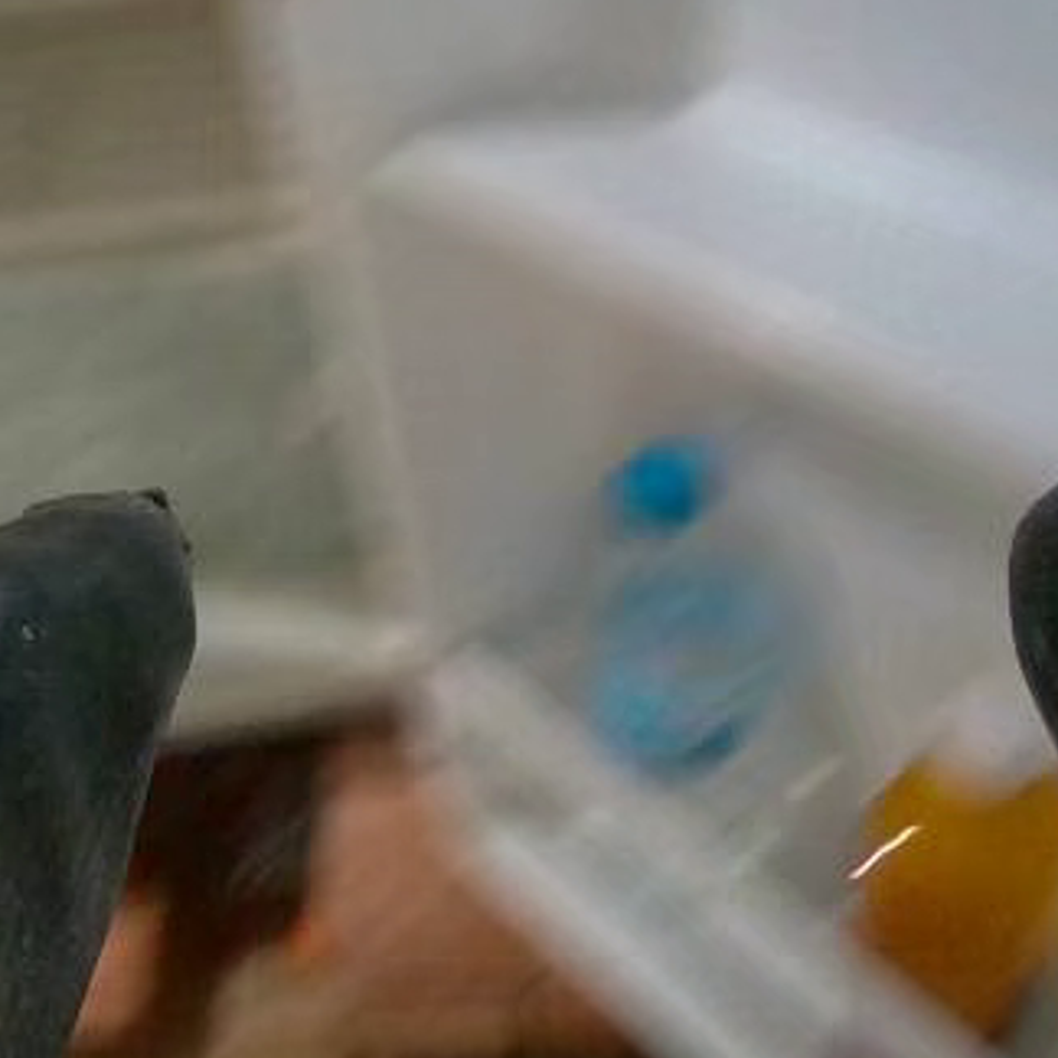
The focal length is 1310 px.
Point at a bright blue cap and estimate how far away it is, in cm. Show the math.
Position in the image: (661, 488)
Endpoints: (609, 484), (720, 484)
Apparent size = 720 - 609 = 111 px
True size ≈ 3.7 cm
Depth = focal length · true size / apparent size = 1310 · 3.7 / 111 = 43.7 cm
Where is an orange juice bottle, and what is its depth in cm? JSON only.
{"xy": [971, 844], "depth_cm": 37.3}
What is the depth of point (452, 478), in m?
0.459
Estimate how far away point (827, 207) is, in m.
0.319
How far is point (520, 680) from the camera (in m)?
0.520
